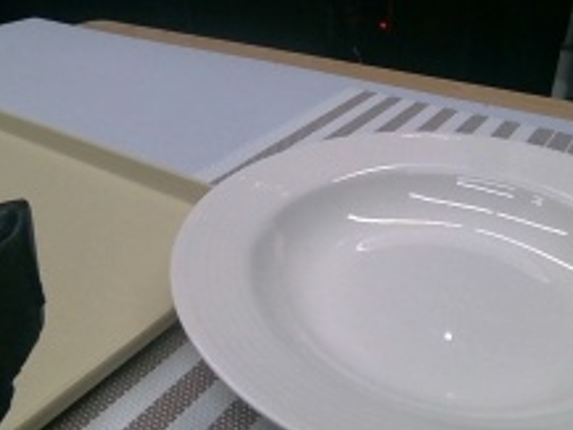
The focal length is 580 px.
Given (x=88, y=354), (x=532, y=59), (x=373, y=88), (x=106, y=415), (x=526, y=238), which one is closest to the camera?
(x=106, y=415)

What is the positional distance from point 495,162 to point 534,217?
0.037 meters

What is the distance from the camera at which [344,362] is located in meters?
0.208

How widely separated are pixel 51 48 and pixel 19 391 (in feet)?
1.605

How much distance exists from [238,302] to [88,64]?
42.5 cm

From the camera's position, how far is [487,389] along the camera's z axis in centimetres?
20.3

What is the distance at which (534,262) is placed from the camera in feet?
0.840

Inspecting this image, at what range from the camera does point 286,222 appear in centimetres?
26.1

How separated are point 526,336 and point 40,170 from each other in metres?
0.284

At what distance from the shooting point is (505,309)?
23.6 cm

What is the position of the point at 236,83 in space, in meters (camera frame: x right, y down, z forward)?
(-0.044, -0.115, 0.494)

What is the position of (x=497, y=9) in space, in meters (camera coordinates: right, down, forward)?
(0.635, -0.622, 1.721)

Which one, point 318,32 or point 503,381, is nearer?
point 503,381

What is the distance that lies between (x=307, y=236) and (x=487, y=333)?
86 millimetres

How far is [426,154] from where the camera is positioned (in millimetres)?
301

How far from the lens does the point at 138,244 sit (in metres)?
0.281

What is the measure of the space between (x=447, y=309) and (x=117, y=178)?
204 mm

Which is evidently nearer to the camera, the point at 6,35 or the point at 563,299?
the point at 563,299

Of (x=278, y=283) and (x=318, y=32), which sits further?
(x=318, y=32)

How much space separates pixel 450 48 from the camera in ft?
6.128

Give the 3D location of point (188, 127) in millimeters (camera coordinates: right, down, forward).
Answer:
(-71, -63, 412)

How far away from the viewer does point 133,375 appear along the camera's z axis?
213 mm

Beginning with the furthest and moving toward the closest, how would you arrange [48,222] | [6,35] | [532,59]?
1. [532,59]
2. [6,35]
3. [48,222]
